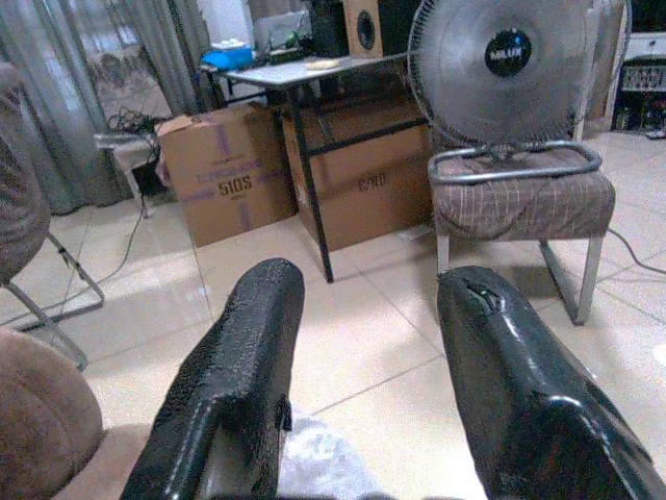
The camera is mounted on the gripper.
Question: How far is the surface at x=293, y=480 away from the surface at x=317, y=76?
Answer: The distance from the surface at x=293, y=480 to the surface at x=317, y=76 is 99.4 centimetres.

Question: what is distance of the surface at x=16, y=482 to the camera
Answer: Judging by eye, the surface at x=16, y=482 is 53.0 centimetres from the camera.

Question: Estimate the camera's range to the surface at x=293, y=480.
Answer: The camera's distance to the surface at x=293, y=480 comes out to 53.0 centimetres.

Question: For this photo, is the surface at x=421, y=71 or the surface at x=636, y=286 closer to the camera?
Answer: Comparing the surface at x=421, y=71 and the surface at x=636, y=286, the smaller distance from the camera belongs to the surface at x=421, y=71.

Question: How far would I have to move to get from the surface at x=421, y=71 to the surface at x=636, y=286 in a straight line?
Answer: The distance from the surface at x=421, y=71 to the surface at x=636, y=286 is 87.5 centimetres.

